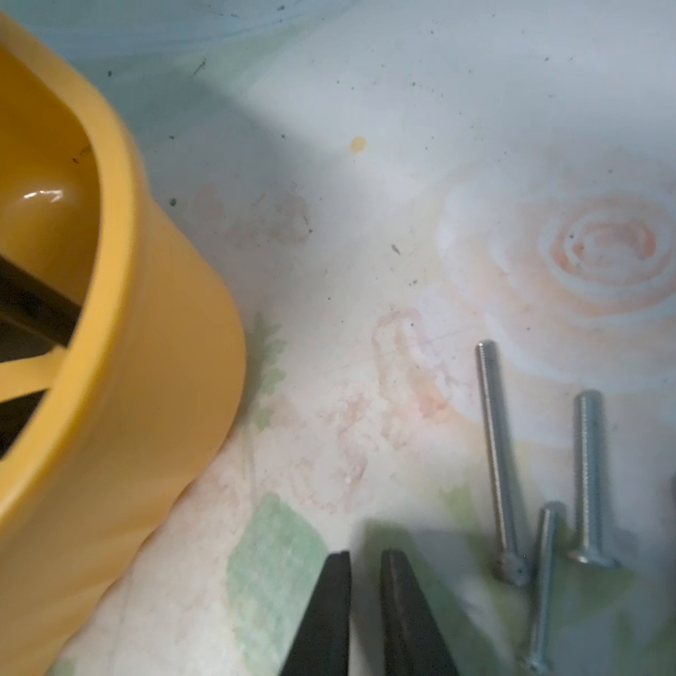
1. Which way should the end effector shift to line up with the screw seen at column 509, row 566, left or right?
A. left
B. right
B
